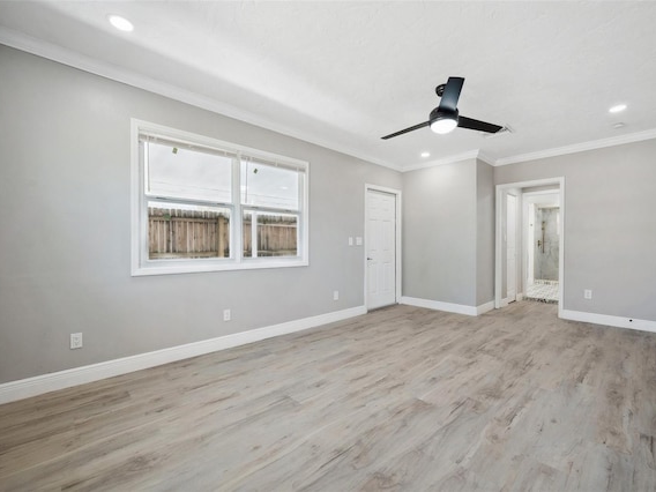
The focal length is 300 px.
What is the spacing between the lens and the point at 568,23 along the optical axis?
197cm

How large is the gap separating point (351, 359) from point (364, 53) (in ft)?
9.14

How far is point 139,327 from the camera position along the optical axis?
2821mm

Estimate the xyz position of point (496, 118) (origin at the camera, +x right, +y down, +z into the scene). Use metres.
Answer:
(2.00, -1.51, 3.44)

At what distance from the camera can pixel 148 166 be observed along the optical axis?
2934 millimetres

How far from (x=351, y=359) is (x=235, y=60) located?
116 inches

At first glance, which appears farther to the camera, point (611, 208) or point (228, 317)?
point (611, 208)

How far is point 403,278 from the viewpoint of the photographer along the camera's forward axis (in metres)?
5.77

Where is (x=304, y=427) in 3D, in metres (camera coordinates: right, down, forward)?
(-0.15, 1.18, 1.94)

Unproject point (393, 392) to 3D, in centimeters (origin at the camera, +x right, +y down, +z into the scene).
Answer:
(53, 118, 237)

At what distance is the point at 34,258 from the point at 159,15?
2029 millimetres

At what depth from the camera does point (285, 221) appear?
4.00 m

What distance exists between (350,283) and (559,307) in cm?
333

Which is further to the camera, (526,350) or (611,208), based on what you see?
(611,208)

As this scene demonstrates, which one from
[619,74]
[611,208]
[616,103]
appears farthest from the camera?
[611,208]

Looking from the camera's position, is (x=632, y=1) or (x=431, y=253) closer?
(x=632, y=1)

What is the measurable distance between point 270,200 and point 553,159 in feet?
14.7

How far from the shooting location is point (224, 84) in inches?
115

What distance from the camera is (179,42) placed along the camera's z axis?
233 cm

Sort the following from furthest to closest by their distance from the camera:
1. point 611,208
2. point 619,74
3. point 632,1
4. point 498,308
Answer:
point 498,308 > point 611,208 > point 619,74 > point 632,1

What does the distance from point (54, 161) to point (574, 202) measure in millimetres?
6289

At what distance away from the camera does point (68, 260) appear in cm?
251

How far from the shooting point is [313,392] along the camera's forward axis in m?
2.40
